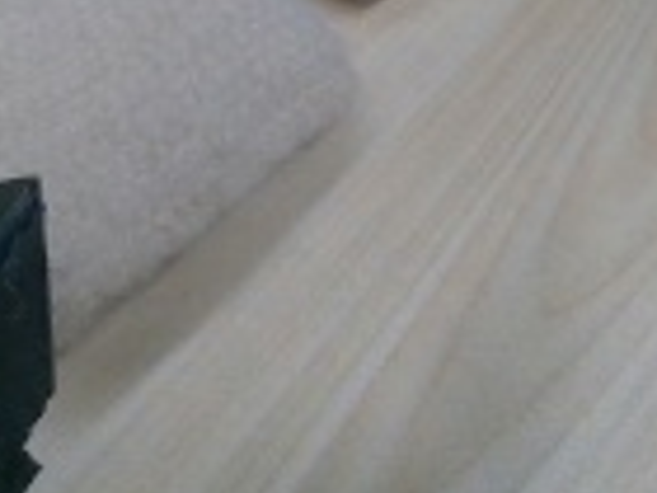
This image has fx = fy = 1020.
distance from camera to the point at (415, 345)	0.157 metres
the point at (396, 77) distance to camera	0.184 metres
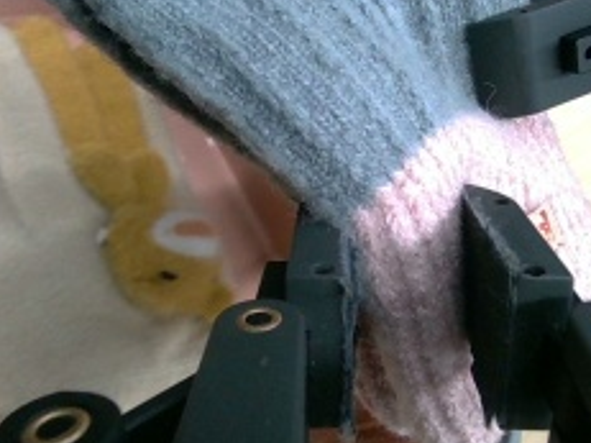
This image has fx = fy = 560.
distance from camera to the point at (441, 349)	0.091 metres
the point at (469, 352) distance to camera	0.094 metres
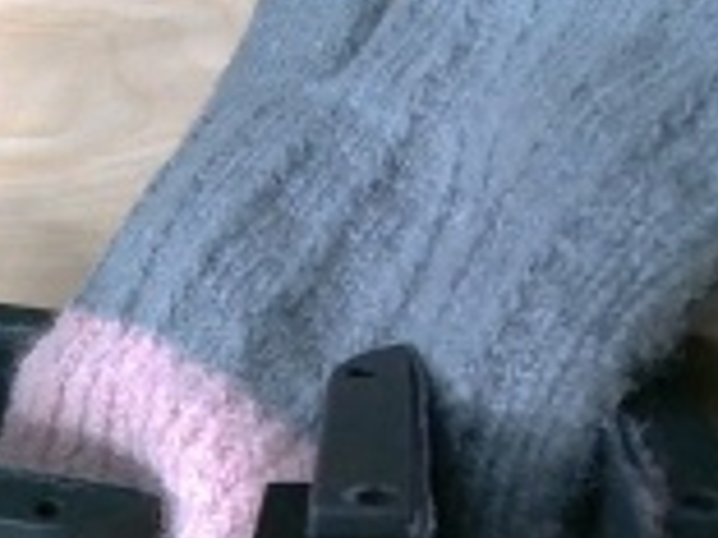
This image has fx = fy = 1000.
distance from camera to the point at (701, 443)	0.079 metres
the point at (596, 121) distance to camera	0.095 metres
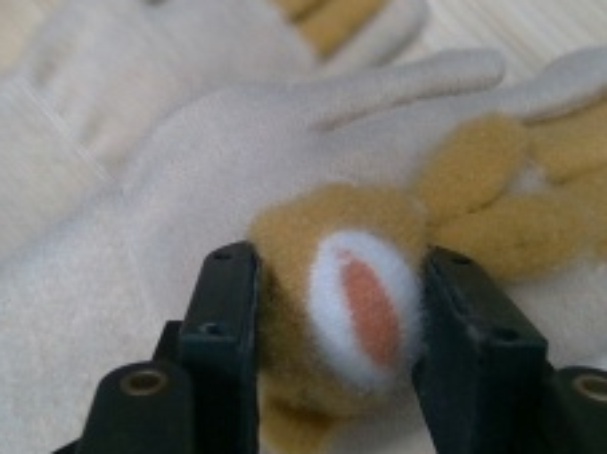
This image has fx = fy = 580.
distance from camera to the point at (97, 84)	0.196 metres
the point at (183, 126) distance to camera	0.133 metres
